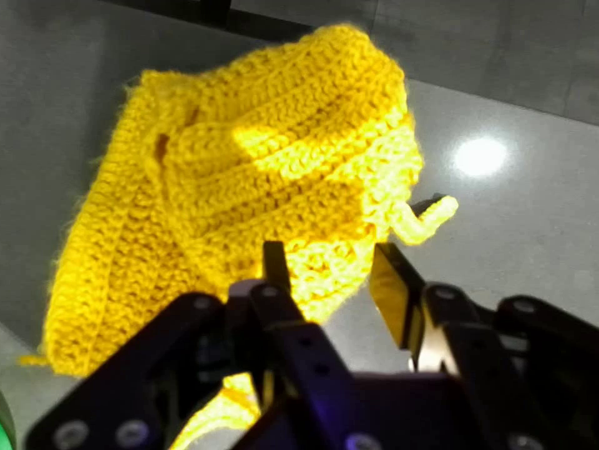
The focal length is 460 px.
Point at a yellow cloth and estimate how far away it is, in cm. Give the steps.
Pixel: (251, 187)
Endpoints: (67, 237), (419, 152)
Span in pixels = sqrt((419 - 67)^2 + (237 - 152)^2) = 362 px
True span ≈ 18.1 cm
Distance from the camera = focal length * true span / span in pixels = 460 * 18.1 / 362 = 23.0 cm
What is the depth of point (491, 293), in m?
0.292
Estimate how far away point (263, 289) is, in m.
0.127
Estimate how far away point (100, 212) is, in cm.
23.2
